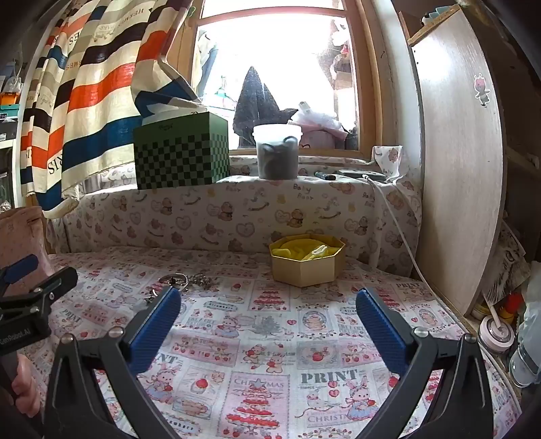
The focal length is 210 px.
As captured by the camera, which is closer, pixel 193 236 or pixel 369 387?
pixel 369 387

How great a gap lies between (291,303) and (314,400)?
0.137 m

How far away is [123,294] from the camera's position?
24.7 centimetres

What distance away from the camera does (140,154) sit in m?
0.331

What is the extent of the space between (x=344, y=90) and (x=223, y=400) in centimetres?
178.2

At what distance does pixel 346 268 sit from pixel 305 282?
104mm

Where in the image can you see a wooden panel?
[463, 162]

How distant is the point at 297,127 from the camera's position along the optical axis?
34.6 cm

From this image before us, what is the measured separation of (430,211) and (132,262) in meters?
0.580

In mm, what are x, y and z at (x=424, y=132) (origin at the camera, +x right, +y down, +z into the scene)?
(305, -187, 288)

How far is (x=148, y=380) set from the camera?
0.128 meters

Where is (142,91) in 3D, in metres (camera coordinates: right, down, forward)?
(-0.232, -0.251, 0.263)

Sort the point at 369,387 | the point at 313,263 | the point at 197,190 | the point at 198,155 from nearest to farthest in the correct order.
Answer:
the point at 369,387 < the point at 313,263 < the point at 198,155 < the point at 197,190

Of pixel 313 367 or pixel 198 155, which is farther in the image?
pixel 198 155

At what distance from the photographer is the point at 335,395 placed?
0.126m

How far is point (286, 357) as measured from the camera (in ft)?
0.562

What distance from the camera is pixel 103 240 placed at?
42.8 cm

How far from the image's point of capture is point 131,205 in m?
0.394
